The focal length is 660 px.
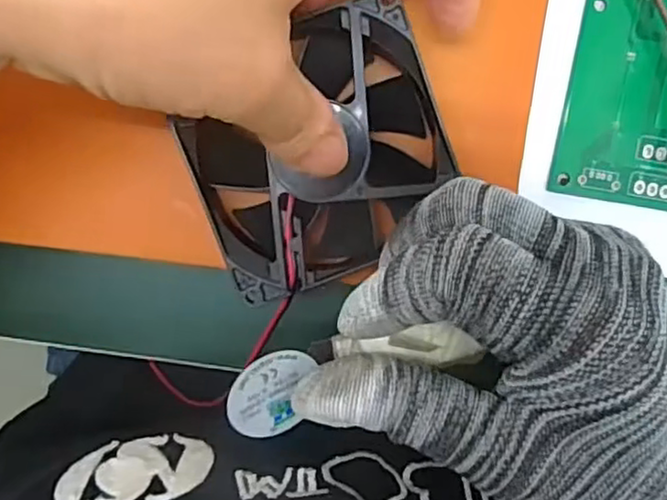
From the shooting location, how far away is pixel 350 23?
0.664ft

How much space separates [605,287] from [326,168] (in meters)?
0.090

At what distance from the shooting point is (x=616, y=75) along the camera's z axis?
0.231 m

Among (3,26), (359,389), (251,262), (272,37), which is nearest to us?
(3,26)

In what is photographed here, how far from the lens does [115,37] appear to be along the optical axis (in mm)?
135

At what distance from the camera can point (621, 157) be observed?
0.235m

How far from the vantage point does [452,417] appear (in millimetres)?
176

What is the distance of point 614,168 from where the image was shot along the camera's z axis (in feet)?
0.773

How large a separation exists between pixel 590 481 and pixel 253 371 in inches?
3.71

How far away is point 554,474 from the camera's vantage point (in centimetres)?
16.7

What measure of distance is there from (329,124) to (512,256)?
0.071m

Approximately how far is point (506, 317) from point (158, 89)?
94mm

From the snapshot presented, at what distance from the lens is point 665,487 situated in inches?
6.78

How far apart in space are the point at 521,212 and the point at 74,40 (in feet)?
0.357

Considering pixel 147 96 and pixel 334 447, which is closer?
pixel 147 96

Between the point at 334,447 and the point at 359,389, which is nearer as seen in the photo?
the point at 359,389

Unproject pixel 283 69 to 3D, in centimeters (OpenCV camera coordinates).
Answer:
(-1.1, -4.3, 16.0)

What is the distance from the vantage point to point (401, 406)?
178 millimetres

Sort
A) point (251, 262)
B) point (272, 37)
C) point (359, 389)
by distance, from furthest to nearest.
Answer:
1. point (251, 262)
2. point (359, 389)
3. point (272, 37)

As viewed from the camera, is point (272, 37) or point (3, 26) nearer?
point (3, 26)

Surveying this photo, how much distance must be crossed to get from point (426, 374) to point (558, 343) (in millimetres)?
43

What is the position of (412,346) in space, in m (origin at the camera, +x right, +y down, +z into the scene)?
(0.024, 0.029, 0.197)

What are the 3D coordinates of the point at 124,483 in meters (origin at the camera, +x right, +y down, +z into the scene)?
(-0.059, 0.068, 0.198)
